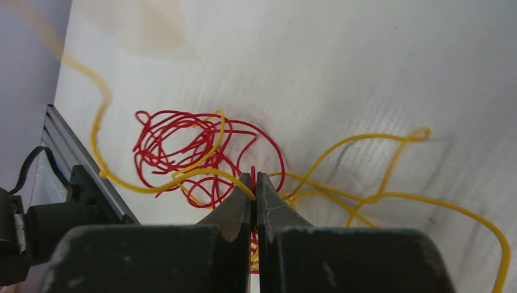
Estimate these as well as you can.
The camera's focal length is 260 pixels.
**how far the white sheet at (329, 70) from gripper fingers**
I estimate 7.3 cm.

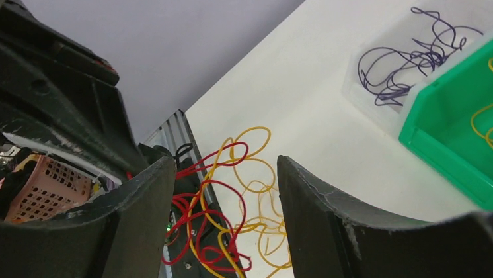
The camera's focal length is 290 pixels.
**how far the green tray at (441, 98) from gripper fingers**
I estimate 27.8 cm.

